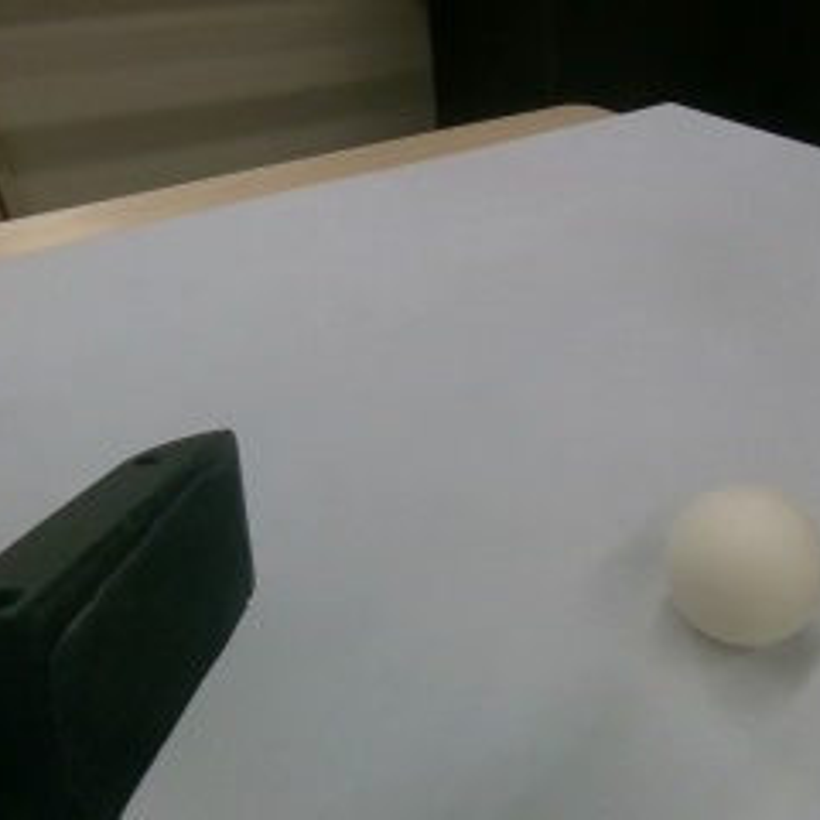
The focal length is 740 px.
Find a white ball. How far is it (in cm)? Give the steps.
Pixel: (746, 562)
Edges: (746, 486), (746, 644)
Size in pixels = 644 - 486 = 158 px
Real size ~ 3.8 cm
Distance from the camera = focal length * real size / size in pixels = 740 * 3.8 / 158 = 17.8 cm
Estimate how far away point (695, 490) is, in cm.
24.2
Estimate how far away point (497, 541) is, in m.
0.219
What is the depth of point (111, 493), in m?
0.070
